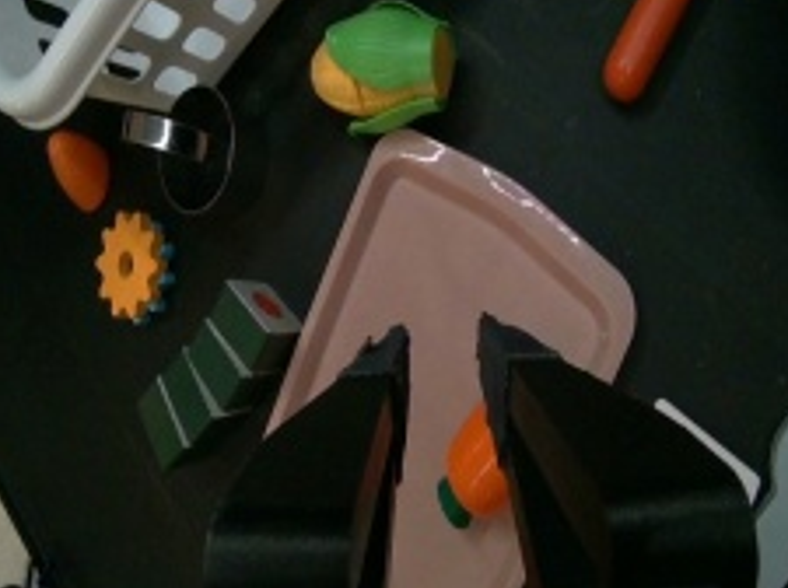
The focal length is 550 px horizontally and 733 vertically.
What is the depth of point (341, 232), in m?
0.318
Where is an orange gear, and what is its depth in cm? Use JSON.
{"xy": [131, 264], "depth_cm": 39.2}
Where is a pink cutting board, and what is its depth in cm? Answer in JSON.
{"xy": [495, 274], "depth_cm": 28.8}
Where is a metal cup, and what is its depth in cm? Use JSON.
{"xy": [176, 145], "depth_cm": 29.7}
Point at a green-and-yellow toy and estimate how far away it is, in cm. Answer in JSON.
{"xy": [383, 68], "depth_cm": 27.7}
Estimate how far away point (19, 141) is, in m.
0.466
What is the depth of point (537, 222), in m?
0.272
